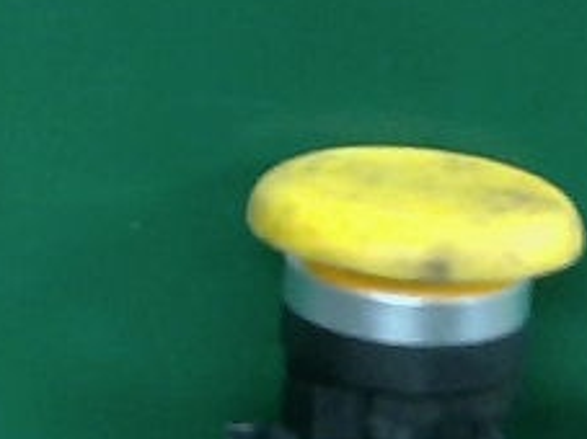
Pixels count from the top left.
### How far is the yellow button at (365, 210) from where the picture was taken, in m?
Around 0.140m.

